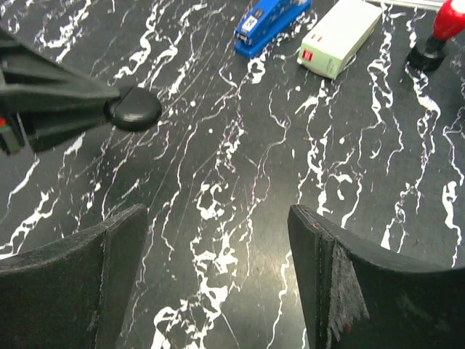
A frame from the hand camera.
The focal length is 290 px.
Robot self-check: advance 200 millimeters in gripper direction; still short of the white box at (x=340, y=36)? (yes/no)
yes
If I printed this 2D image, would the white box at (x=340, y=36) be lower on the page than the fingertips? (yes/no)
No.
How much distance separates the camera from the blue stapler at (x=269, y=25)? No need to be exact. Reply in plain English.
From the viewpoint of this photo, the blue stapler at (x=269, y=25) is 395 millimeters away.
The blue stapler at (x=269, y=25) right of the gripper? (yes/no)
yes
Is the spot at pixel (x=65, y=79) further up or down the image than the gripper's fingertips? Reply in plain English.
In the image, the spot at pixel (x=65, y=79) appears further up.
